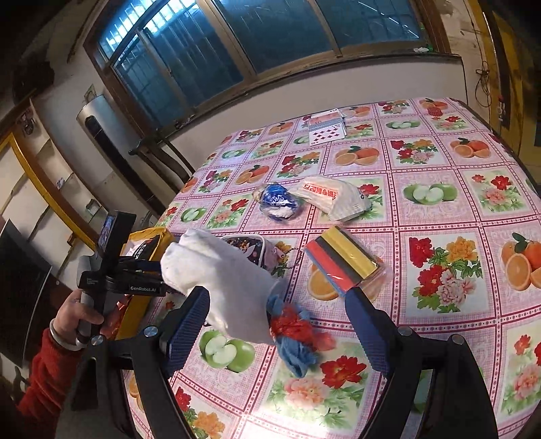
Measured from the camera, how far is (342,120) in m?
0.468

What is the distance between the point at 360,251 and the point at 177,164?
5.009 ft

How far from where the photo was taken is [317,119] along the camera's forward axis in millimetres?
513

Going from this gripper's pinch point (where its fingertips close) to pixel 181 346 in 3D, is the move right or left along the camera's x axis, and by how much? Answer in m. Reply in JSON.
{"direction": "left", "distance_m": 0.042}

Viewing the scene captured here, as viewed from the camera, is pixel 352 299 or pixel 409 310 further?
pixel 409 310

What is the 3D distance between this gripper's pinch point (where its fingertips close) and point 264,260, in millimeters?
129

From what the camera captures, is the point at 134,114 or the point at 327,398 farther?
the point at 134,114

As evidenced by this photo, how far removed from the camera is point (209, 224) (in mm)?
424

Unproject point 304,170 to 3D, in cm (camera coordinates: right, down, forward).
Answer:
(5.6, -12.5, 40.2)

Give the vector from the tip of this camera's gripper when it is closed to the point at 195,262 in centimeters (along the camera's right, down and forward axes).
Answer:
(-6.8, -1.2, 3.4)

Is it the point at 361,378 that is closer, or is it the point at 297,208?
the point at 361,378

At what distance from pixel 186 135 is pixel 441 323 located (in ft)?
6.614

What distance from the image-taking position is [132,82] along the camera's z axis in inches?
54.12

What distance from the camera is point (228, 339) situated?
0.231 metres

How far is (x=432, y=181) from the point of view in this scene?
0.246 meters

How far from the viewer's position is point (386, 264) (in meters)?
0.211

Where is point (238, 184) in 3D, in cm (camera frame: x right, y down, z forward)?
(-8.9, -11.7, 48.7)

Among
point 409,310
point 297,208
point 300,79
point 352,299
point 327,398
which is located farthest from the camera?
point 300,79

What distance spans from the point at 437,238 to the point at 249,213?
310 millimetres

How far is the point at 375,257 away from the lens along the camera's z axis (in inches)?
8.77

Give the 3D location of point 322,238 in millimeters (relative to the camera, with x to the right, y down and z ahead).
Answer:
(57, 7, 249)

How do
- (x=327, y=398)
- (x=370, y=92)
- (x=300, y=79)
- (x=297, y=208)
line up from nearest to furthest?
(x=327, y=398)
(x=297, y=208)
(x=370, y=92)
(x=300, y=79)

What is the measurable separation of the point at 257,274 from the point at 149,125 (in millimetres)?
2350

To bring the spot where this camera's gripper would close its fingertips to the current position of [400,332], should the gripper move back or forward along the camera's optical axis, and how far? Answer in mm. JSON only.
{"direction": "back", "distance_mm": 60}

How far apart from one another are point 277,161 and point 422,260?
1.270ft

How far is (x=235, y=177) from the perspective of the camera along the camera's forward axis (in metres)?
0.516

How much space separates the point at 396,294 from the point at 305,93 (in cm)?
131.9
